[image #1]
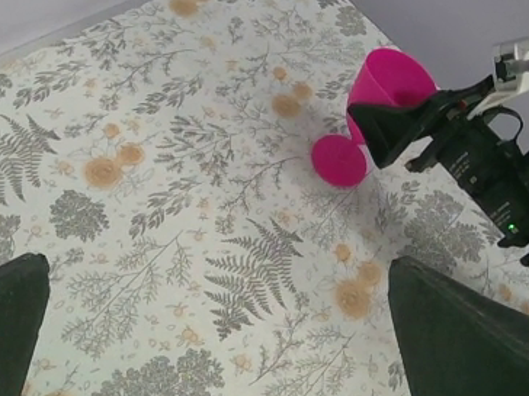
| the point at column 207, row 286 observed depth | 602 millimetres |
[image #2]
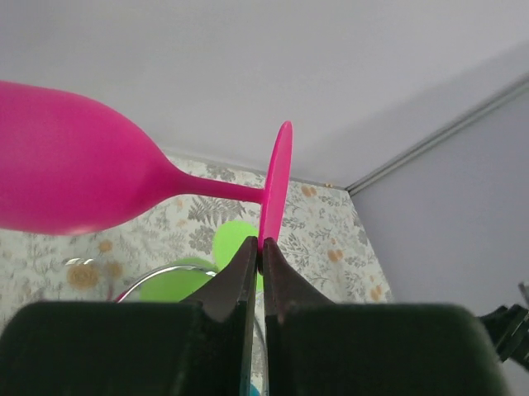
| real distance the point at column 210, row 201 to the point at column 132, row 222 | 180 millimetres |
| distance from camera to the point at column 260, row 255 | 128 millimetres |
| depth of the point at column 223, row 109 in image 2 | 612 millimetres |
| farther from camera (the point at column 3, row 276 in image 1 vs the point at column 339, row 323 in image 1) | the point at column 339, row 323 in image 1 |
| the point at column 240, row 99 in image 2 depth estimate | 602 millimetres |
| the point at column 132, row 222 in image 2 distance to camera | 530 millimetres |
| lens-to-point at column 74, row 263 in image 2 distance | 439 millimetres |
